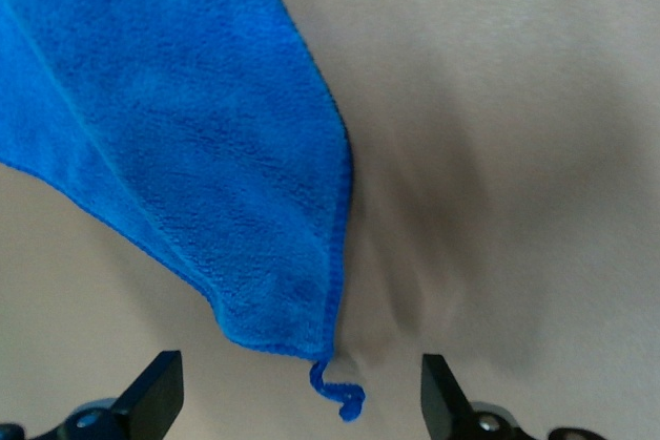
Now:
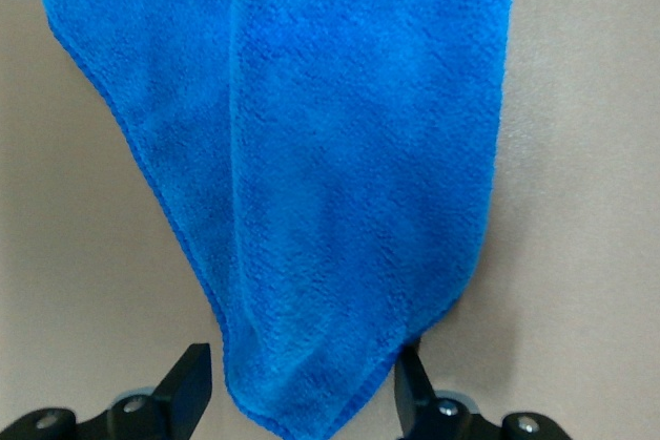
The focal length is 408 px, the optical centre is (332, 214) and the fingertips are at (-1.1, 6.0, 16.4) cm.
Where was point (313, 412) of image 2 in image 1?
[303, 323]
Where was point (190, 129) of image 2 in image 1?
[95, 162]
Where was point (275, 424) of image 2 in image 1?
[285, 347]
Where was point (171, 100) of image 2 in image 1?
[72, 149]
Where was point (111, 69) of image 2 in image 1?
[26, 153]
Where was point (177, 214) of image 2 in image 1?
[126, 230]
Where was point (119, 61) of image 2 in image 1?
[26, 144]
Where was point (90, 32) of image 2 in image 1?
out of view
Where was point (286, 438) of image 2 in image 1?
[299, 355]
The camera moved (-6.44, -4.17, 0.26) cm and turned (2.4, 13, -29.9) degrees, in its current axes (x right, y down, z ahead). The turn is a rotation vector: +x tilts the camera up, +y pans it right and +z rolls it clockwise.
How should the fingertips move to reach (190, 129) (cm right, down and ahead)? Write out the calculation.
Same point in image 1: (95, 162)
Lens distortion: small
Corrected for the turn = (95, 162) rotated by (-2.4, -13, 29.9) degrees = (25, 17)
Disparity in x = 25 − 190 = -165 px
Pixels from centre = 25 − 332 = -307 px
Depth = (focal length × move right − pixels from centre × move ahead) ÷ disparity = (408 × (-6.44) − (-307) × 0.26) ÷ (-165) = (-2627.52 − (-79.82)) ÷ (-165) = -2547.7 ÷ (-165) = 15.4 cm
Right of the camera = (x − centre x) × depth ÷ focal length = (190 − 332) × 15.4 ÷ 408 = -5.4 cm
Down from the camera = (y − centre y) × depth ÷ focal length = (129 − 214) × 15.4 ÷ 408 = -3.2 cm
Offset = (right, down, depth) − fingertips = (-5.4, -3.2, 15.4) − (-1.1, 6.0, 16.4) = (-4.3, -9.2, -1.0) cm
If I closed now, would that point be between the fingertips? no
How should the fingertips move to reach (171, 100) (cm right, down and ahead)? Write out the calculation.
Same point in image 1: (72, 149)
Lens distortion: small
Corrected for the turn = (72, 149) rotated by (-2.4, -13, 29.9) degrees = (7, -11)
Disparity in x = 7 − 171 = -164 px
Pixels from centre = 7 − 332 = -325 px
Depth = (focal length × move right − pixels from centre × move ahead) ÷ disparity = (408 × (-6.44) − (-325) × 0.26) ÷ (-164) = (-2627.52 − (-84.5)) ÷ (-164) = -2543.02 ÷ (-164) = 15.5 cm
Right of the camera = (x − centre x) × depth ÷ focal length = (171 − 332) × 15.5 ÷ 408 = -6.1 cm
Down from the camera = (y − centre y) × depth ÷ focal length = (100 − 214) × 15.5 ÷ 408 = -4.3 cm
Offset = (right, down, depth) − fingertips = (-6.1, -4.3, 15.5) − (-1.1, 6.0, 16.4) = (-5.0, -10.3, -0.9) cm
If I closed now, would that point be between the fingertips? no
